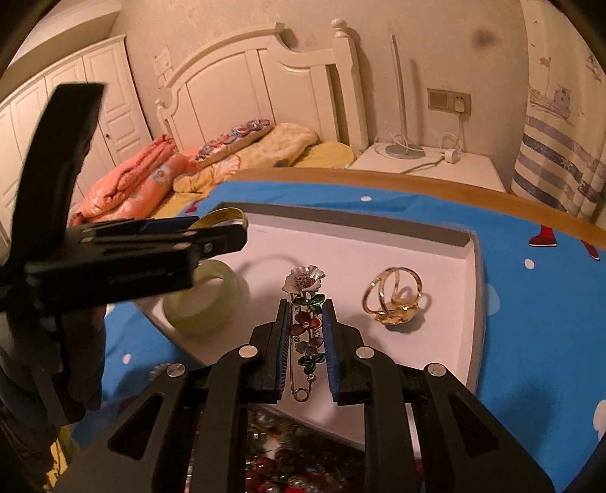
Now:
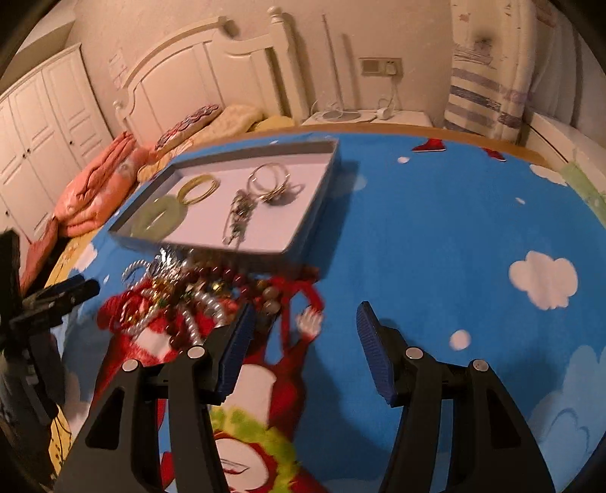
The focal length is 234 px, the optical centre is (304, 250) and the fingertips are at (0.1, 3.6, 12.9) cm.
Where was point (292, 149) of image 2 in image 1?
[405, 227]
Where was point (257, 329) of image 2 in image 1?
out of view
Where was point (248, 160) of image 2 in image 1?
[333, 226]
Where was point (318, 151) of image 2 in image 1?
[442, 240]
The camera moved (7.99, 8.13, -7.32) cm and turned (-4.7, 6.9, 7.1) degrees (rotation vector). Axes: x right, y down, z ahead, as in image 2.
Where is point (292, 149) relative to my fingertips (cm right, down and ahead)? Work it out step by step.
Same point in image 1: (405, 227)
Lens distortion: too large to triangulate
Depth ≈ 27.5 cm
Right of the camera ≈ -1.6 cm
Down from the camera ≈ -12.8 cm
From the fingertips = (right, down, depth) − fingertips = (-1.6, -12.8, 27.5) − (0.1, 3.6, 12.9) = (-1.7, -16.4, 14.6) cm
Between the fingers? no
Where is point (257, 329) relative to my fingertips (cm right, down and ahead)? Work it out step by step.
Same point in image 1: out of view, so can't triangulate
Depth ≈ 14.8 cm
Right of the camera ≈ -3.2 cm
Down from the camera ≈ 5.3 cm
From the fingertips = (right, down, depth) − fingertips = (-3.2, 5.3, 14.8) − (0.1, 3.6, 12.9) = (-3.3, 1.7, 1.9) cm
Between the fingers? no
